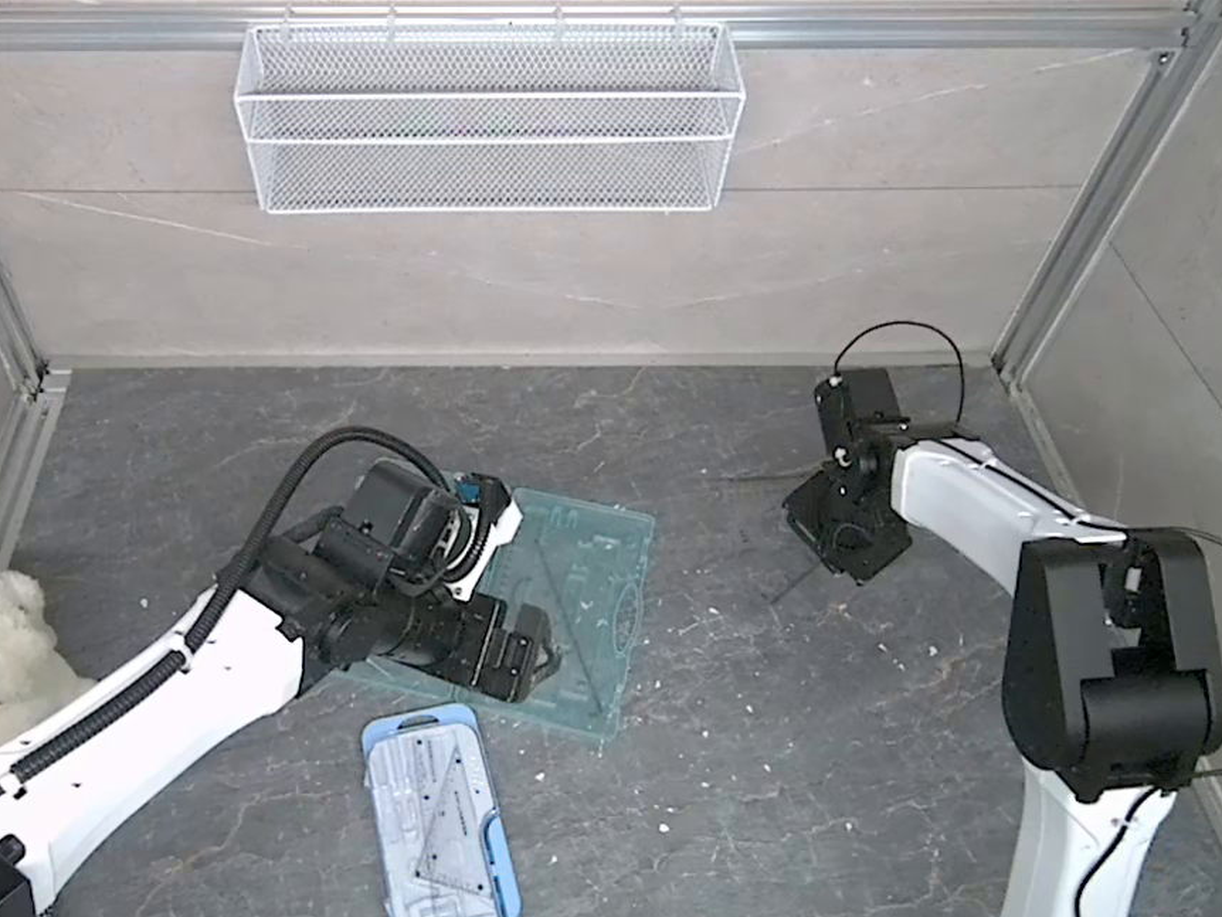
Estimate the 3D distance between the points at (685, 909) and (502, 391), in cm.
58.9
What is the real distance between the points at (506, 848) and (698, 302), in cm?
65.4
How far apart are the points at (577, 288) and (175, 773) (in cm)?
80.5
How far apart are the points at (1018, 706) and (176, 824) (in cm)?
66.3
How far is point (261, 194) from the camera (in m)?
0.946
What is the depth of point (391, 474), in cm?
63.7
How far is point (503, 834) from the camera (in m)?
0.861
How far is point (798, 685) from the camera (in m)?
0.970
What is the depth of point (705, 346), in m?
1.277
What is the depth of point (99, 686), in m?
0.505
